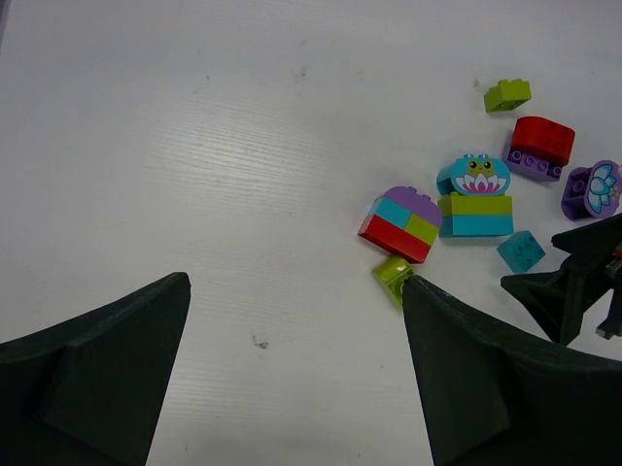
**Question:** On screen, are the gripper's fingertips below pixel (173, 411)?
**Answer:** No.

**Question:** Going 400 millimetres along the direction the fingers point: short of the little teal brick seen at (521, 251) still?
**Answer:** No.

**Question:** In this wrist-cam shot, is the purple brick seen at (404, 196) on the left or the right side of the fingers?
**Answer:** Right, as far as I can tell.

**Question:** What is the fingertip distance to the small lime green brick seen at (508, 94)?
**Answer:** I'd put it at 346 millimetres.

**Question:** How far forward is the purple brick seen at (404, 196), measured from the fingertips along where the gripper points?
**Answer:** Approximately 174 millimetres.

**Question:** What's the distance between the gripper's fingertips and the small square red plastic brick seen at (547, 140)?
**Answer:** It measures 347 millimetres.

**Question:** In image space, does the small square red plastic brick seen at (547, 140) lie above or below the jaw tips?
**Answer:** In the image, the small square red plastic brick seen at (547, 140) is above the jaw tips.

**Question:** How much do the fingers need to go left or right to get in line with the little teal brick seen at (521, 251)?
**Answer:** It's 219 millimetres to the right.

